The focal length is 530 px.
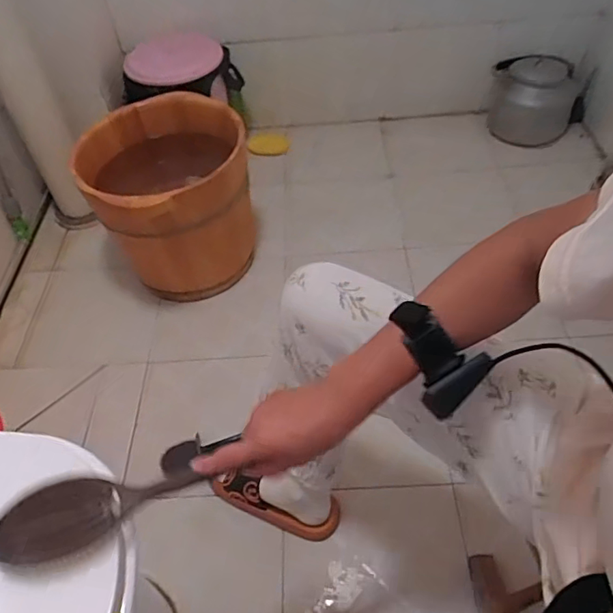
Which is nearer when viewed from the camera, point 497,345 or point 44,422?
point 497,345

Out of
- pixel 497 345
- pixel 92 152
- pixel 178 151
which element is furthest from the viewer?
pixel 178 151

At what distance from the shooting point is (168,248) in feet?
3.616

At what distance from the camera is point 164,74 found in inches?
54.36

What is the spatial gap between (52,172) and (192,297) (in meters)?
0.516

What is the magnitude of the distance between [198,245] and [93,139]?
0.310 meters

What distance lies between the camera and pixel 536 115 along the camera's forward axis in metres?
1.548

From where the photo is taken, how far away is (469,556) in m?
0.836

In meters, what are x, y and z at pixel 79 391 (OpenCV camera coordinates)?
(-0.452, 0.169, 1.060)

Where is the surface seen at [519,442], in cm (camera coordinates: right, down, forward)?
(21.8, 13.9, 54.4)

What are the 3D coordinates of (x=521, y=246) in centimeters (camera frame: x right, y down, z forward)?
(18.8, -5.2, 46.4)

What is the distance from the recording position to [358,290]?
59.6 cm

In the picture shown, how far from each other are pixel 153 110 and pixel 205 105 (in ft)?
0.355

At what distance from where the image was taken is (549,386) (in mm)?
559

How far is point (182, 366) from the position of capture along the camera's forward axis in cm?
111.0

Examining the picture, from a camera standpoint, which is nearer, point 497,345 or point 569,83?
point 497,345

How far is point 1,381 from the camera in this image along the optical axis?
1119 mm

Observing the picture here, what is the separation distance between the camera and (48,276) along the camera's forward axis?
4.309 ft

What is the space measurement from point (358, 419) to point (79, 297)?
97.5 centimetres

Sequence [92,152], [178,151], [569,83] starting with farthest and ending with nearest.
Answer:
[569,83], [178,151], [92,152]

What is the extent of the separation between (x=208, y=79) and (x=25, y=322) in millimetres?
779

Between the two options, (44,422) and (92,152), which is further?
(92,152)

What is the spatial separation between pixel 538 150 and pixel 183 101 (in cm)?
105.9
